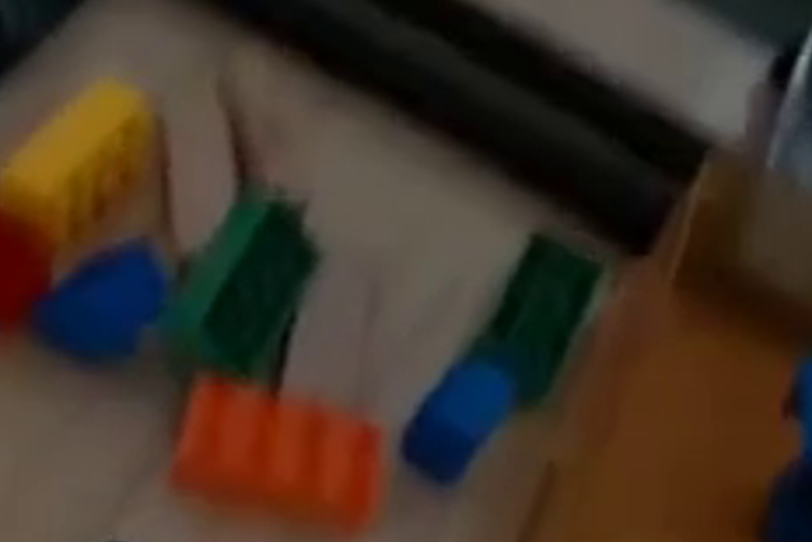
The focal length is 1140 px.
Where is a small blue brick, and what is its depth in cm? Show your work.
Location: (467, 407)
Endpoints: (417, 470), (496, 368)
Span in pixels = √((496 − 417)² + (470 − 368)²) = 129 px
Actual span ≈ 4.3 cm
Distance from the camera = focal length × actual span / span in pixels = 1140 × 4.3 / 129 = 38.0 cm
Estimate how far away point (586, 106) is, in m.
0.49
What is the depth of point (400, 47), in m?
0.49
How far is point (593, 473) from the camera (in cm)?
40.7
